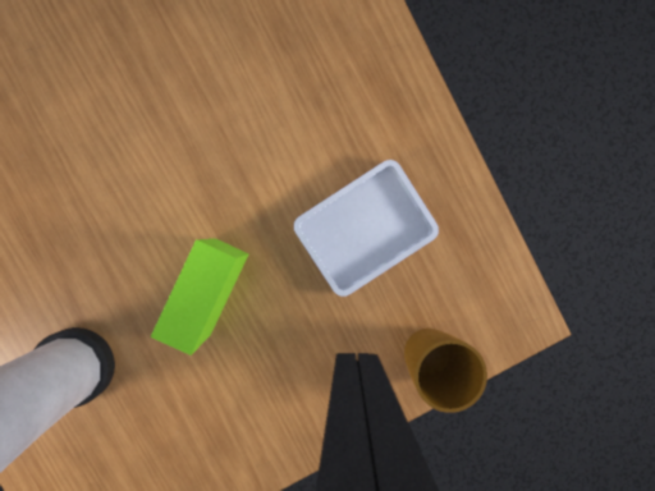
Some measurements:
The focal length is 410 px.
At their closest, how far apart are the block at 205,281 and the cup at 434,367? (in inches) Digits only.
8
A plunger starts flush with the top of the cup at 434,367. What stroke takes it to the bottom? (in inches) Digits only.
3
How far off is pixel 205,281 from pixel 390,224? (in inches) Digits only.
9
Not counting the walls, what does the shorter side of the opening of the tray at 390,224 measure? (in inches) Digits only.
4
